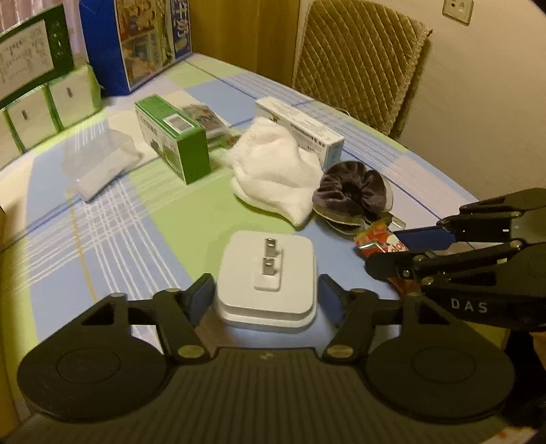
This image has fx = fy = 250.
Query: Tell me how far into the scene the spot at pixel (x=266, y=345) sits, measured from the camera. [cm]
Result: 14.8
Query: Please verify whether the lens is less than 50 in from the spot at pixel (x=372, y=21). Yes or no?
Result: yes
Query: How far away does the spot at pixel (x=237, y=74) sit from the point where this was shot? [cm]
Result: 45.4
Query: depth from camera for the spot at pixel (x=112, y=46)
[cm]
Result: 31.5
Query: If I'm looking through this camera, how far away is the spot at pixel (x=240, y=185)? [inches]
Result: 8.2
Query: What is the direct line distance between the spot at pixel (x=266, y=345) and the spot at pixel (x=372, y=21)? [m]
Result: 0.833
